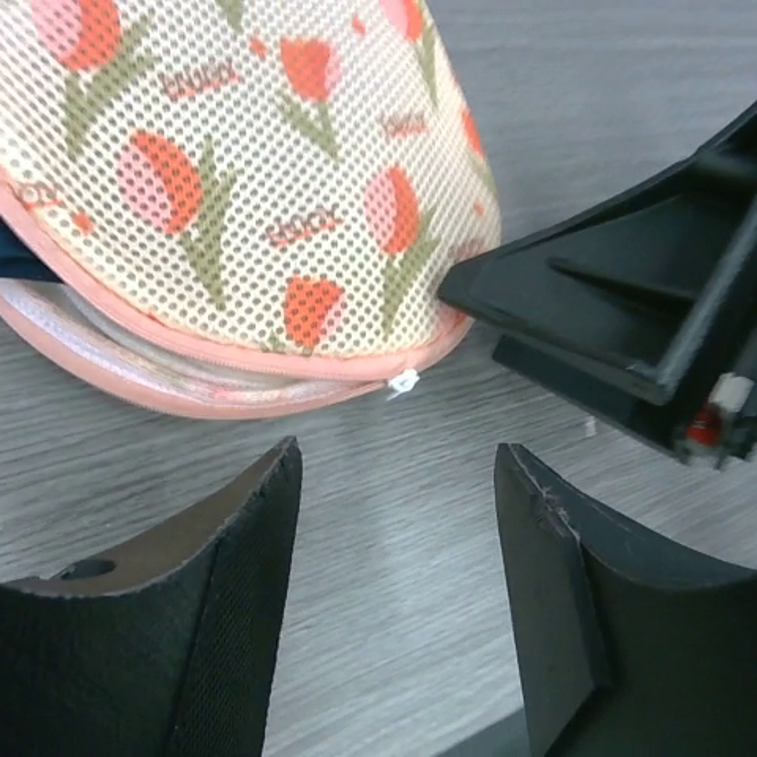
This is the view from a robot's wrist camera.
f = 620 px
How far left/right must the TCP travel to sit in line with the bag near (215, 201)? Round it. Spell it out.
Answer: Left by five centimetres.
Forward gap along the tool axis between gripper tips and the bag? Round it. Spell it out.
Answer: Seven centimetres.
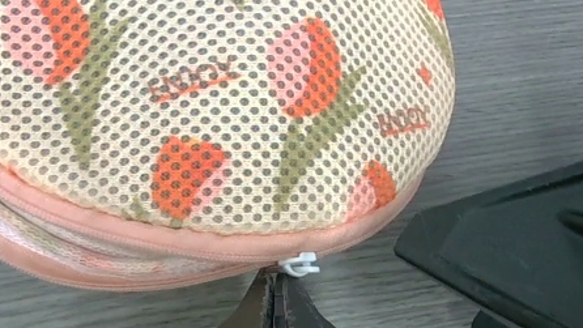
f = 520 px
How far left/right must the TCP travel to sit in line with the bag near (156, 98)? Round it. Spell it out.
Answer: Left by three centimetres.
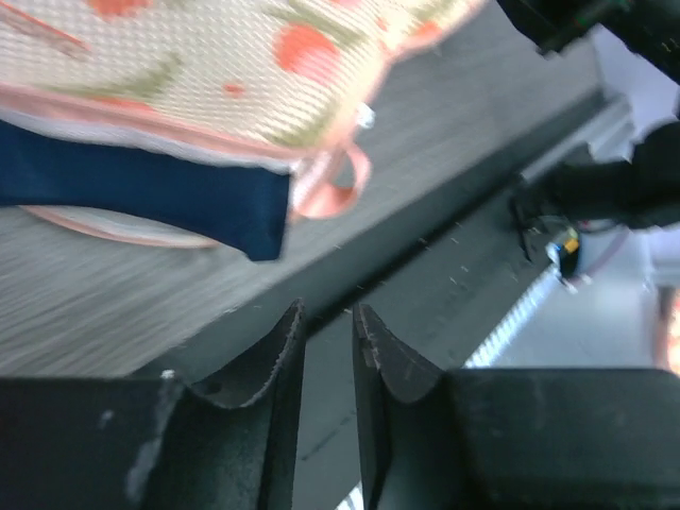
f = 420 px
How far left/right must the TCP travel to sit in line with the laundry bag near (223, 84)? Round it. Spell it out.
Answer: Left by three centimetres.
